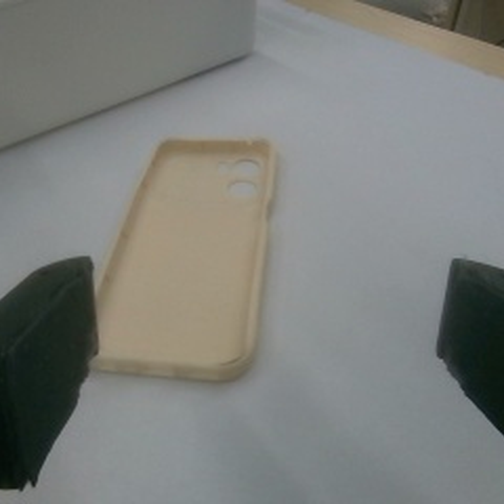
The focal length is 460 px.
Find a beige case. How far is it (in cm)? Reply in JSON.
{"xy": [179, 286], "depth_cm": 23.2}
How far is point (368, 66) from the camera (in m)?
0.38
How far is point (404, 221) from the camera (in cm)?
25.3
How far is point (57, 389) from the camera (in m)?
0.08
